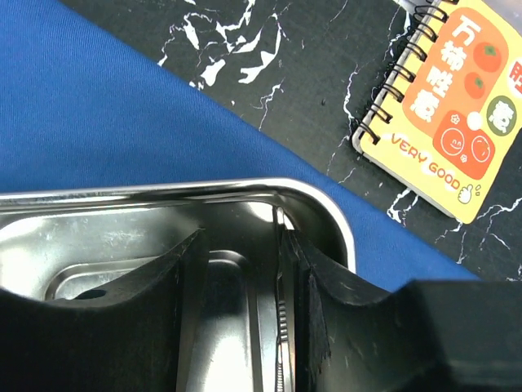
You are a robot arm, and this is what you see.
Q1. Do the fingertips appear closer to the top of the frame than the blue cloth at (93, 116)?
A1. no

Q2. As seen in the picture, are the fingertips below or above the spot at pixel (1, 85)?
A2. below

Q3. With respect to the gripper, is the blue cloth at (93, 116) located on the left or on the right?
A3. left

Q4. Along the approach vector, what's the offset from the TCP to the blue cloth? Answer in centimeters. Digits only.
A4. 3.7

